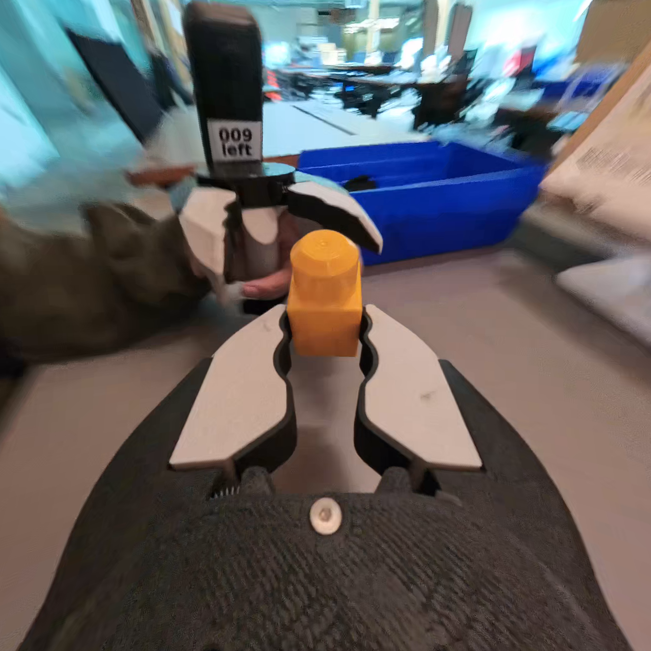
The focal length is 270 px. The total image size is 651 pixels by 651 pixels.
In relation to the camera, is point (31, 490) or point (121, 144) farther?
point (121, 144)

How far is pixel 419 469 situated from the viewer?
0.207 feet

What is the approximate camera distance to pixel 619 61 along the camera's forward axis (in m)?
1.202

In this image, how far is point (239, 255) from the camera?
228mm

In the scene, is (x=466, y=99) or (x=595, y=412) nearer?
(x=595, y=412)

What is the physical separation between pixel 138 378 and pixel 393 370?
25.6cm

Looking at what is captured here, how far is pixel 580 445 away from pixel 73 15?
6831 mm

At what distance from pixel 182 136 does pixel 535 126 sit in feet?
6.020

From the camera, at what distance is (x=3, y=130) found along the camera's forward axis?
127.80 inches

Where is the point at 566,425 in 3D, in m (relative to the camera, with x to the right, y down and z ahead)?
(0.181, 0.075, 0.205)

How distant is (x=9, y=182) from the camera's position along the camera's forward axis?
3175 millimetres

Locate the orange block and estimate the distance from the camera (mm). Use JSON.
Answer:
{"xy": [324, 299], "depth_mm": 109}

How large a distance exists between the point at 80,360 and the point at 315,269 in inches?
11.66

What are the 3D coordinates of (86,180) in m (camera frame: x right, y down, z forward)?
(-2.781, -1.681, 3.175)

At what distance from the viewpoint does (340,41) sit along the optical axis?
4824mm

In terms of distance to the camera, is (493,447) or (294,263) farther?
(294,263)

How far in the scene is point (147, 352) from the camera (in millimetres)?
275

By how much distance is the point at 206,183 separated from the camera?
185 mm
